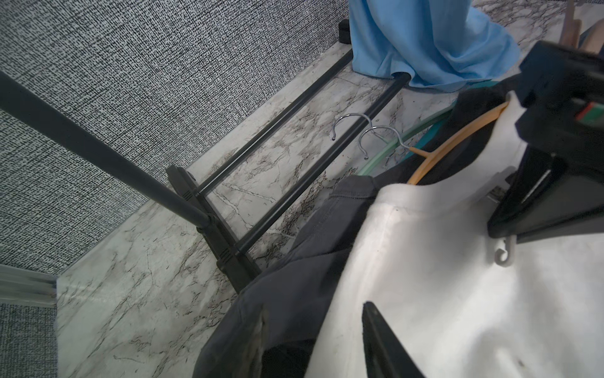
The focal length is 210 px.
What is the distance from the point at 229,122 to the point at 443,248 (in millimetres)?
512

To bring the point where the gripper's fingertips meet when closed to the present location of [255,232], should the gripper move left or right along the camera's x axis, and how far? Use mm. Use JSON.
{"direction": "left", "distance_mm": 80}

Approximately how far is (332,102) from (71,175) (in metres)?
0.533

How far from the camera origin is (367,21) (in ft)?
1.368

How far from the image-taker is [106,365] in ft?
0.977

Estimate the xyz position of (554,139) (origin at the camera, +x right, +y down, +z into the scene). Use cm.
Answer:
(10.0, -2.1, 8.6)

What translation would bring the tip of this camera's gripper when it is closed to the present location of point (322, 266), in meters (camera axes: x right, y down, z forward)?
(0.011, 0.003, 0.070)

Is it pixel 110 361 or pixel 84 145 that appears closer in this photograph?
pixel 84 145

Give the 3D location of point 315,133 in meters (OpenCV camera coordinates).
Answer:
(0.015, -0.111, 0.425)

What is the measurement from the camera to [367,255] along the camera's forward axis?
0.477 ft

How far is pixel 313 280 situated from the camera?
0.160 m

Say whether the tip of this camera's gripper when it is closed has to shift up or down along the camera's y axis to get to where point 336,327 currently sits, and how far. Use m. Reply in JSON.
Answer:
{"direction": "down", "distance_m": 0.023}

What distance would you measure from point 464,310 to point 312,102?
0.441 m

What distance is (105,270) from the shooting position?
0.382m

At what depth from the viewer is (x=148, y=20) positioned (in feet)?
1.224

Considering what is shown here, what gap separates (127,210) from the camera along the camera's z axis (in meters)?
0.448

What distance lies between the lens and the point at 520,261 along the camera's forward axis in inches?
5.03

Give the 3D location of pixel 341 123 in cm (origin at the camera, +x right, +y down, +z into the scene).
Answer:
(6.6, -12.9, 42.1)

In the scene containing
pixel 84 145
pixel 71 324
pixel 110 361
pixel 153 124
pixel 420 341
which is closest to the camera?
pixel 420 341

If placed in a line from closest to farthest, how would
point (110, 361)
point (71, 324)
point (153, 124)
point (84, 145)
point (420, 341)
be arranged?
point (420, 341) → point (84, 145) → point (110, 361) → point (71, 324) → point (153, 124)

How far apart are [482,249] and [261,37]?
56.6 cm

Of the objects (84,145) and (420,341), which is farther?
(84,145)

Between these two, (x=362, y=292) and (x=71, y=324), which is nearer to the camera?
(x=362, y=292)

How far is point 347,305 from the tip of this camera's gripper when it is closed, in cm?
4.4

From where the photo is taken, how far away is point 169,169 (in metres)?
0.435

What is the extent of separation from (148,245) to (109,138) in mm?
222

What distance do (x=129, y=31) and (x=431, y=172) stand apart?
520 mm
